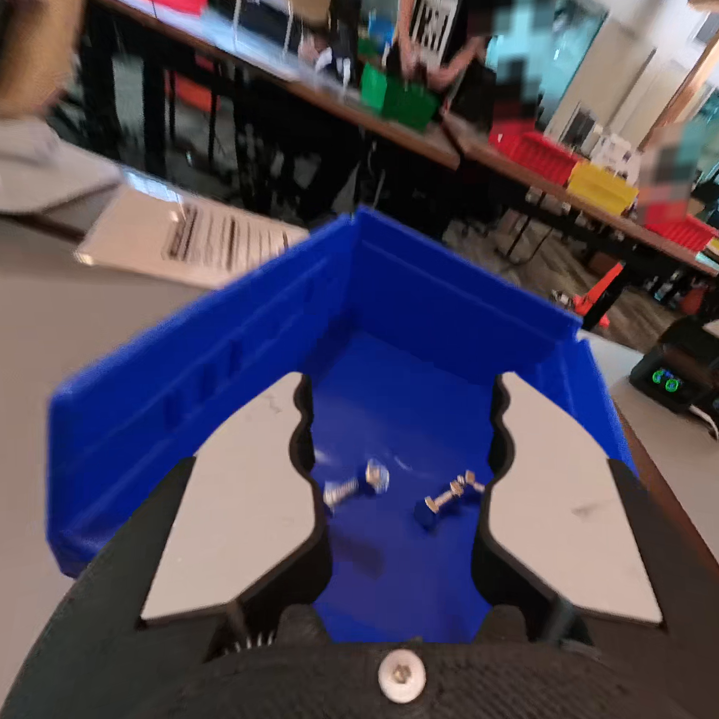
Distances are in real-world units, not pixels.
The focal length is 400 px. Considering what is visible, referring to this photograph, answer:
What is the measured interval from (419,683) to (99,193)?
0.50m

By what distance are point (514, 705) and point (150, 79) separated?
2.05 meters

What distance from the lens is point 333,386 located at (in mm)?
311

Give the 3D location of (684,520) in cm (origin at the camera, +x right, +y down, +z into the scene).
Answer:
(28.5, 14.1, 30.1)

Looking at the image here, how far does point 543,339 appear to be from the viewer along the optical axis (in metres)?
0.34

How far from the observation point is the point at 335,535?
21.4 cm

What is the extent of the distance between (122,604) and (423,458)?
0.24 meters

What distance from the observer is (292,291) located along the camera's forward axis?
25.0 centimetres

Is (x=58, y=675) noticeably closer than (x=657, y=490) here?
Yes

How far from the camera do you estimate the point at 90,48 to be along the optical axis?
1548 millimetres

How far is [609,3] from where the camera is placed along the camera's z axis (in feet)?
16.71

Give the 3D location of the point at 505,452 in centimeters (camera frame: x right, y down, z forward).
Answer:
(3.6, 2.3, 9.0)

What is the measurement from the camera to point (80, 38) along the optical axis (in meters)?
1.51

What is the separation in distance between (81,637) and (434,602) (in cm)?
18.6

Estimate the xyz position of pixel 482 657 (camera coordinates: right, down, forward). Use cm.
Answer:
(1.6, 3.9, 4.6)

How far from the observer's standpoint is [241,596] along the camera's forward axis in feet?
0.20

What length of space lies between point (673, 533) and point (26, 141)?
0.57 meters

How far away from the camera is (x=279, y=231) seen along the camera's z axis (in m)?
0.50

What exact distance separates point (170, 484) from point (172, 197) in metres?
0.46

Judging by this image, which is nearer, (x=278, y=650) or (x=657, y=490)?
(x=278, y=650)
